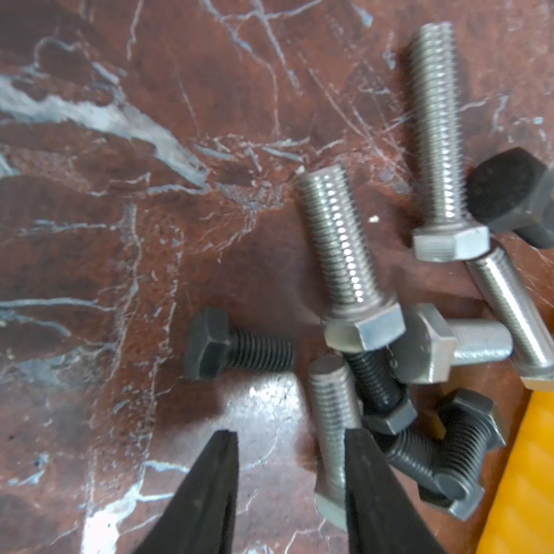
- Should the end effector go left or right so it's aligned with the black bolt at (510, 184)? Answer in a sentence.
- I'd say right.
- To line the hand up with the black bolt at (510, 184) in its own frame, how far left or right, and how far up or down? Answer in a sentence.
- The in-plane displacement from the gripper axis to the black bolt at (510, 184) amounts to 7.1 cm right and 6.2 cm up.
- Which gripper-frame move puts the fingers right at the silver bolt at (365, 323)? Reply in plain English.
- 2.1 cm right, 3.3 cm up and 1.2 cm forward to reach the silver bolt at (365, 323).
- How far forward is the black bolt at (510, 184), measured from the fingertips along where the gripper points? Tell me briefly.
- 4.3 cm.
